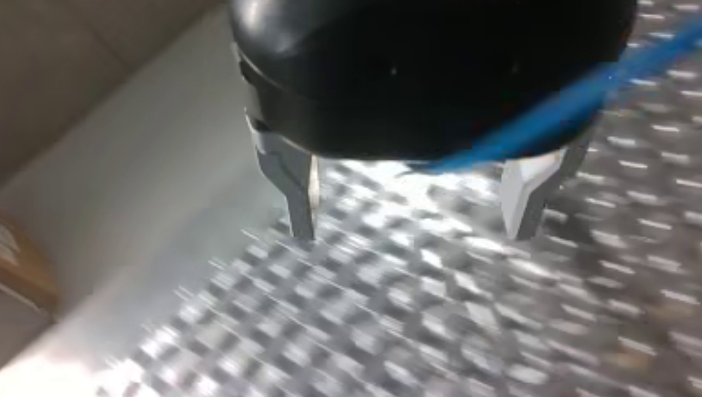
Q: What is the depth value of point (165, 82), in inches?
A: 83.6 inches
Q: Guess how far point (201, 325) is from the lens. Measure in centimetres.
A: 23.7 centimetres
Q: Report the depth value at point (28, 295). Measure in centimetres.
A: 134.5 centimetres
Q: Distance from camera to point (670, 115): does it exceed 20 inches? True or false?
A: false
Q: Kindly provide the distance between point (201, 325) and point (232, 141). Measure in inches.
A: 57.3 inches
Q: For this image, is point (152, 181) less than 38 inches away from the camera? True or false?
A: false
